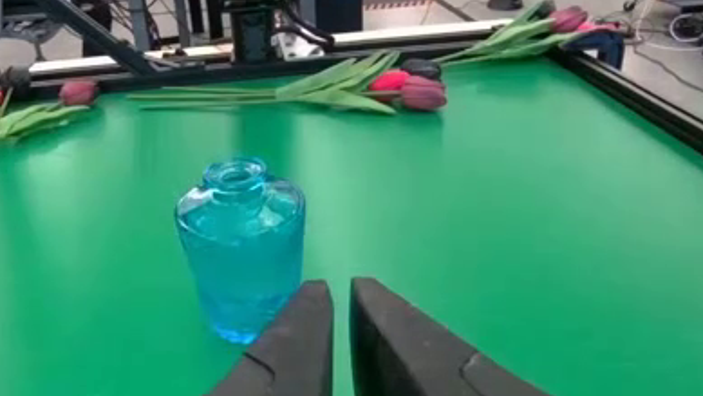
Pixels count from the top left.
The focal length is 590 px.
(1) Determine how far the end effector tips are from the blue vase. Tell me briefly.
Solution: Roughly 185 mm.
